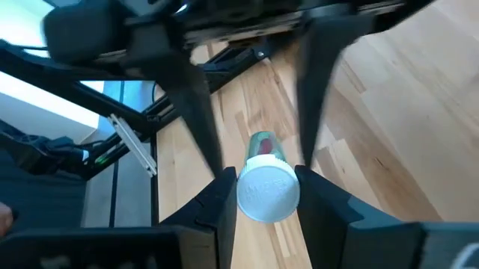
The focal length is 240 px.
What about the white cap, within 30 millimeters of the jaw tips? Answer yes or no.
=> yes
